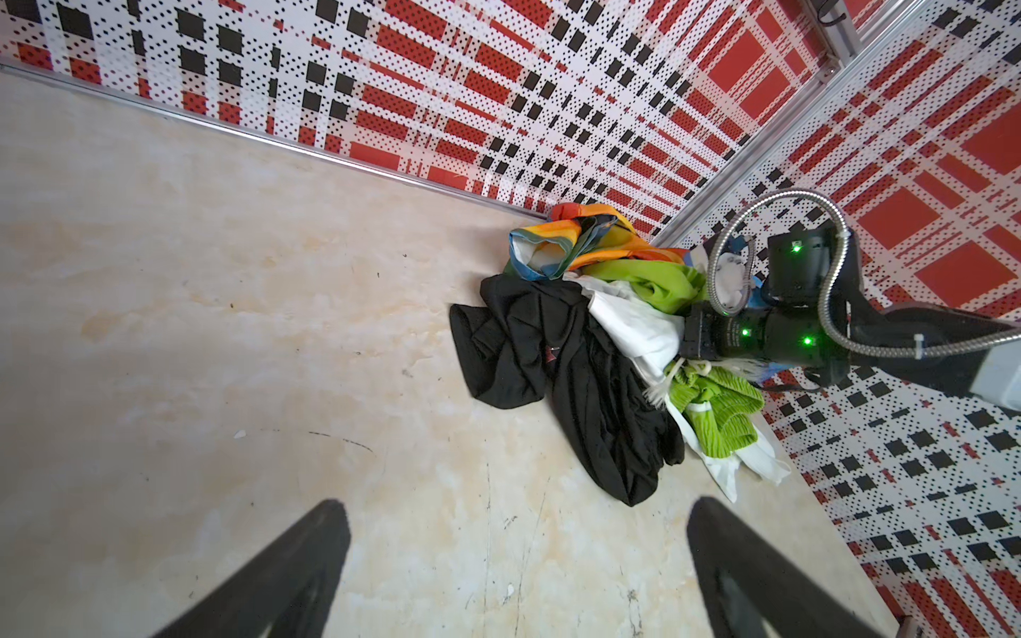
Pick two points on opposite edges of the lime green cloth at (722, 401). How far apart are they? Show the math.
Real size ≈ 8.1 cm
Endpoints: (690, 422), (749, 384)
Size in the image = √((749 − 690)² + (422 − 384)²) = 70 px
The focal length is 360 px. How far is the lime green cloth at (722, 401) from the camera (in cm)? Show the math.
Depth = focal length × real size ÷ size in the image = 360 × 8.1 ÷ 70 = 41.7 cm
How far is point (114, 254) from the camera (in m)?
0.26
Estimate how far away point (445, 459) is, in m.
0.31
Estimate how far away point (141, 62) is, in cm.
36.2
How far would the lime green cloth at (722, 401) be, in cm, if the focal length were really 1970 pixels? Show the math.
Depth = focal length × real size ÷ size in the image = 1970 × 8.1 ÷ 70 = 228.0 cm
